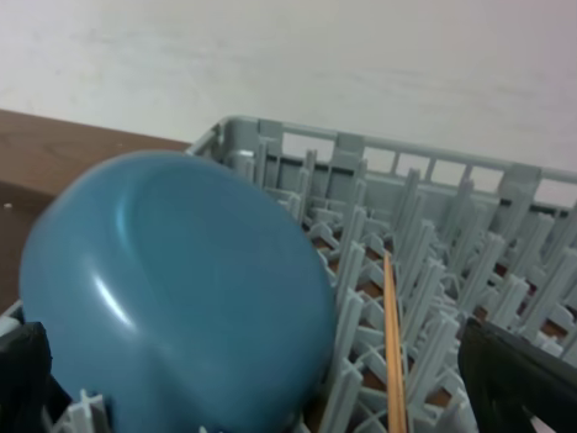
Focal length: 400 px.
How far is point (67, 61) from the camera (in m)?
0.635
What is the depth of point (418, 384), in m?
0.250
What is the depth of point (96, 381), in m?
0.172
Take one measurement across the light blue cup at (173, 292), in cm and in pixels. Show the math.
True span ≈ 17.1 cm
Opposite edges: (21, 292), (331, 292)
Span in the image = 331 - 21 = 310 px
